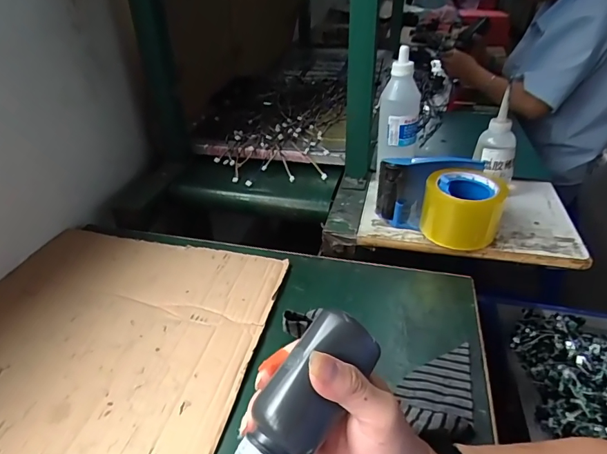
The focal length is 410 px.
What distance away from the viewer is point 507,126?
64.9 cm

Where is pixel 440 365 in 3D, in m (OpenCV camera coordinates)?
(0.146, 0.147, 0.441)

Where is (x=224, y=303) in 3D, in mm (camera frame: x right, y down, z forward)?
(-99, 96, 509)

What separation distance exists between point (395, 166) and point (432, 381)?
29.3 centimetres

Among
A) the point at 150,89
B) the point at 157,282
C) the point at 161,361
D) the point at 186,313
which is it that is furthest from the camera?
the point at 150,89

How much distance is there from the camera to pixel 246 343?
17.94 inches

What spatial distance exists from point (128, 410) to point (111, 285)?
0.638ft

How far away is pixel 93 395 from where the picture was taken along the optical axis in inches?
15.83

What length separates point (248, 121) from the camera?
927mm

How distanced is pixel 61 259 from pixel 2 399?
227 mm

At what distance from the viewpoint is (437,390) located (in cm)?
41.5

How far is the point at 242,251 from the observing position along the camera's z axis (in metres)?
0.60

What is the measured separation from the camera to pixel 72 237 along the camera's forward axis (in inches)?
24.81

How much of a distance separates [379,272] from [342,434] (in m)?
0.32

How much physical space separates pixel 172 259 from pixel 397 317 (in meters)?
0.32

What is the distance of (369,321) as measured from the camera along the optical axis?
489 mm

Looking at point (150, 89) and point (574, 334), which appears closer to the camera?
point (574, 334)

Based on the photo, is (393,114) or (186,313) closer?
(186,313)

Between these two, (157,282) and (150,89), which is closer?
(157,282)

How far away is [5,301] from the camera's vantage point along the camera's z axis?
518 mm

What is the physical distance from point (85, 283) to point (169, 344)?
0.562 feet

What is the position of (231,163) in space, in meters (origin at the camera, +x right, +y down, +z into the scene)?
(-0.136, -0.119, 0.780)

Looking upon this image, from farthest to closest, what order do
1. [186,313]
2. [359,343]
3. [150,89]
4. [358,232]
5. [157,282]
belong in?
[150,89] > [358,232] > [157,282] > [186,313] > [359,343]
